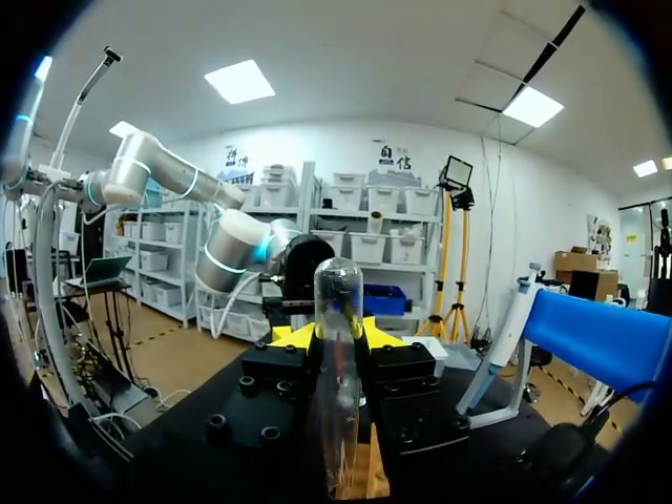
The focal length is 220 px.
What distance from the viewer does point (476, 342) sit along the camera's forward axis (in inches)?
80.10

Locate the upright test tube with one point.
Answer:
[338,348]

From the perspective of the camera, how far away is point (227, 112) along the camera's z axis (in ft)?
7.205

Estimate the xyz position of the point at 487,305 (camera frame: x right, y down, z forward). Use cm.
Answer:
(173.5, 69.4, 212.6)

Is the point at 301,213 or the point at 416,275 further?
the point at 416,275

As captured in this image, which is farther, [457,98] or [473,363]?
[457,98]

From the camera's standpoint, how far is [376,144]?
234.5 cm

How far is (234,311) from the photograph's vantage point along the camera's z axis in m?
2.024

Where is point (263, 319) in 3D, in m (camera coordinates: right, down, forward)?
(-0.730, 0.694, 1.921)

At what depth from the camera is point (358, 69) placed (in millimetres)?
1528

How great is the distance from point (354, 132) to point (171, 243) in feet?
8.303

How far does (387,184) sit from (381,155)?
352mm

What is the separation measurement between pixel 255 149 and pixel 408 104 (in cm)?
194.9

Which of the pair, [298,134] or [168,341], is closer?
[168,341]

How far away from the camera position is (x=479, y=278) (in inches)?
83.96

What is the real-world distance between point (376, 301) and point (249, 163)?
2252 mm

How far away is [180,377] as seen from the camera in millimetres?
1124

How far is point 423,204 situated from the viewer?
69.27 inches
